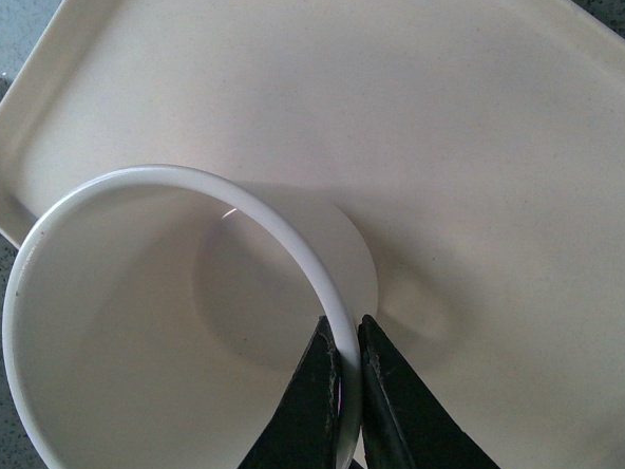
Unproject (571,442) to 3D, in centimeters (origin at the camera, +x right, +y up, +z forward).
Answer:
(10.1, -8.1, 16.2)

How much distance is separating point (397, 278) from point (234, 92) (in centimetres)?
10.2

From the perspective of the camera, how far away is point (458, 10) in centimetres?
16.2

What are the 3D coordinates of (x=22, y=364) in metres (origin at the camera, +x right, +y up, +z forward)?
(-0.069, -0.031, 0.099)

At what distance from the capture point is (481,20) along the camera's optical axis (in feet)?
0.527

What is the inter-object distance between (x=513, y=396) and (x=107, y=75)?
8.52 inches

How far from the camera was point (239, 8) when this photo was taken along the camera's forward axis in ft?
0.571

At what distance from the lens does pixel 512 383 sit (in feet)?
0.540

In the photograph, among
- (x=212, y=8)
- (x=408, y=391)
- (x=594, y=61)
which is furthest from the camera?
(x=212, y=8)

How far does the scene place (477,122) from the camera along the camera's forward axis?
0.164 m

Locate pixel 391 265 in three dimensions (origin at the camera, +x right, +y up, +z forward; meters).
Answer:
(0.032, -0.013, 0.171)

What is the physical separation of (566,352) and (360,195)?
10.1cm

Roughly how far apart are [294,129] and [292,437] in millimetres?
133

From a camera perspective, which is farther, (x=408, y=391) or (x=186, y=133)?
(x=186, y=133)

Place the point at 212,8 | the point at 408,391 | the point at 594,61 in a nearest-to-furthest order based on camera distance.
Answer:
1. the point at 408,391
2. the point at 594,61
3. the point at 212,8

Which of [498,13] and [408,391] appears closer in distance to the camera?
[408,391]

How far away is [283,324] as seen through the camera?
0.180 meters

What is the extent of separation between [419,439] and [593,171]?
0.140 meters

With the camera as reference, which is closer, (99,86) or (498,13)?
(498,13)

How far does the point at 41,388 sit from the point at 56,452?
16 mm

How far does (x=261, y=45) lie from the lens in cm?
17.4

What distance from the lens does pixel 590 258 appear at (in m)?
0.159

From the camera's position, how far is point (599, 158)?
0.512 ft
